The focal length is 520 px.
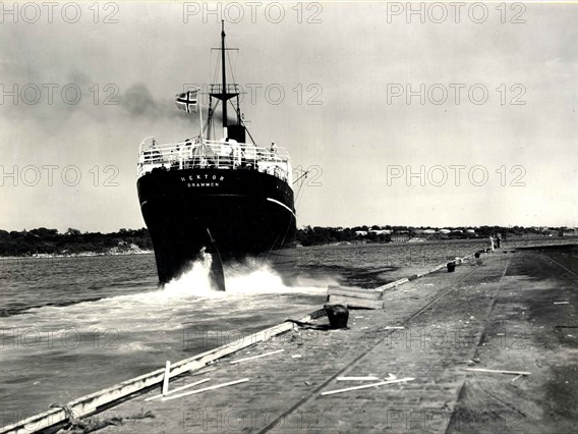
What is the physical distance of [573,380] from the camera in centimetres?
669

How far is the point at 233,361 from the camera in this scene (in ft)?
29.1

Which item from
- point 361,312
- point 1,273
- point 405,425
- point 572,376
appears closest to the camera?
point 405,425

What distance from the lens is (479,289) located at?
19.4 m

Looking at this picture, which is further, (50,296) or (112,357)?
(50,296)

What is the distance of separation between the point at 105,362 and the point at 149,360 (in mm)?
992

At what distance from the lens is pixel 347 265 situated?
205 feet

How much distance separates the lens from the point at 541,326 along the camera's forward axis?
10.8m

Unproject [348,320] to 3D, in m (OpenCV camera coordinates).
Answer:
(1.50, 2.60, 12.99)

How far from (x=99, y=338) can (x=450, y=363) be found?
34.7 feet

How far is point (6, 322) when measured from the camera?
19.4m

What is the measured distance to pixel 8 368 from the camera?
37.4 feet

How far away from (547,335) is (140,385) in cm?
739

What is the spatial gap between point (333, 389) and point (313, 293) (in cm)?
1949

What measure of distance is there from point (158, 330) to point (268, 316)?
13.0 ft

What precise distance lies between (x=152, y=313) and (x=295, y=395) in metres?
14.5

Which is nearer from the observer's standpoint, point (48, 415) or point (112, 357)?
point (48, 415)

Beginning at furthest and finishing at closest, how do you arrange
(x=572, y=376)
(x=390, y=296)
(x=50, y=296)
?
(x=50, y=296) > (x=390, y=296) > (x=572, y=376)

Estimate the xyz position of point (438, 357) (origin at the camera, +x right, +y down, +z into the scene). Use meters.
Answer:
(2.42, 2.27, 8.40)

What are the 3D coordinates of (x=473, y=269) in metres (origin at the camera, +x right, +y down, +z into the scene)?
(11.33, 3.22, 31.78)

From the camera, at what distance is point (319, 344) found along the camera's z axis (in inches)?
395

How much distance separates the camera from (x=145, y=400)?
671 centimetres

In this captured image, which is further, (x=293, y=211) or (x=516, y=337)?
(x=293, y=211)
